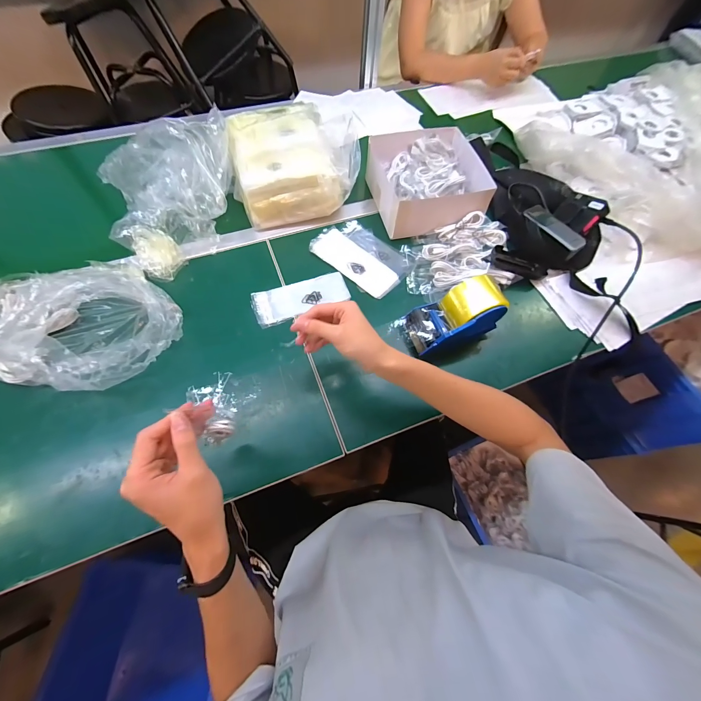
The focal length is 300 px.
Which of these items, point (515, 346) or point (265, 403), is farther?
point (515, 346)

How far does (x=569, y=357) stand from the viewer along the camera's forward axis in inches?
20.71

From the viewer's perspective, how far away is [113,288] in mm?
473

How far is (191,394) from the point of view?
478 millimetres

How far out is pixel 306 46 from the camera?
4.287ft

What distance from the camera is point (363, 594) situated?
30.5 centimetres

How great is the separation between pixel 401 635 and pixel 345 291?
0.473m

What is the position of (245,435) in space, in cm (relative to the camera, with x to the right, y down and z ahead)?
(-15.9, 12.8, 45.8)

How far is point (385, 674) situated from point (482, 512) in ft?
3.544

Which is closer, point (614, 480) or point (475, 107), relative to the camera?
point (475, 107)

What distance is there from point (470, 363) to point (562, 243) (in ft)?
0.980

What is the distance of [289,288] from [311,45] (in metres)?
1.398

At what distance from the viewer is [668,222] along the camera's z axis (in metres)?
0.616

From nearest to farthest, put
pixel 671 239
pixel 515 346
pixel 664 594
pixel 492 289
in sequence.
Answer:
1. pixel 664 594
2. pixel 492 289
3. pixel 515 346
4. pixel 671 239

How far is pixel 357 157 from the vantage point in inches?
23.29

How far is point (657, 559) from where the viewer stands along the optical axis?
9.50 inches

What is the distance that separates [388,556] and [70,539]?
414mm

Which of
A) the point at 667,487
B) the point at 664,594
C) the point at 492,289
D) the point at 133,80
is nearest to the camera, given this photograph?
the point at 664,594

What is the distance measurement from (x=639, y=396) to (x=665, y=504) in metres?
0.754

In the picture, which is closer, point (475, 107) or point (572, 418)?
point (475, 107)

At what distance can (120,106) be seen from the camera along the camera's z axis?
1.213 meters

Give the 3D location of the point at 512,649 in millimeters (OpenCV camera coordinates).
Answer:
(109, 202, 205)

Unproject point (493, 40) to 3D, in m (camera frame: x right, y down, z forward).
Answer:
(0.517, -1.116, 1.095)
